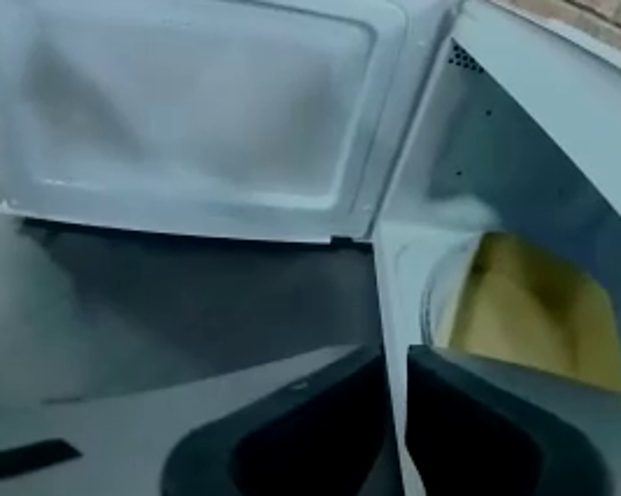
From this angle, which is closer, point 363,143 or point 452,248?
point 363,143

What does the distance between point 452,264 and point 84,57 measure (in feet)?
1.049

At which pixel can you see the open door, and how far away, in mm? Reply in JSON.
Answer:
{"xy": [175, 82], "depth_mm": 231}

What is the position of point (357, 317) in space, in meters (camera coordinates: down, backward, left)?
(0.060, -0.302, -0.038)

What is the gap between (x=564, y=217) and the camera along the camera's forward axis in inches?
12.62

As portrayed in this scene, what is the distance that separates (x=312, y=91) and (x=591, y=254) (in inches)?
13.74

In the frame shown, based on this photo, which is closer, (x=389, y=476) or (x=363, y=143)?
(x=389, y=476)

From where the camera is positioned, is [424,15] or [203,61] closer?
[424,15]

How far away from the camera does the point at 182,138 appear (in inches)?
10.45

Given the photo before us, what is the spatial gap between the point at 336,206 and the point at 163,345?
0.178 meters

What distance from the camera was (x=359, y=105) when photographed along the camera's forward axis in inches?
9.58

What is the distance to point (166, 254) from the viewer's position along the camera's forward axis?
318 millimetres

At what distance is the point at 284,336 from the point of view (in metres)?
0.286

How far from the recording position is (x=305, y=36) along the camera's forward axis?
0.676 feet

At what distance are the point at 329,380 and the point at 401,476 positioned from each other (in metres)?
0.182

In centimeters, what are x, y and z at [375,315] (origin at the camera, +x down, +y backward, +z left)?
(5.9, -30.6, -5.5)

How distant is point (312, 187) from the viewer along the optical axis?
304 millimetres

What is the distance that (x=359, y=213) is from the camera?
32.2 centimetres
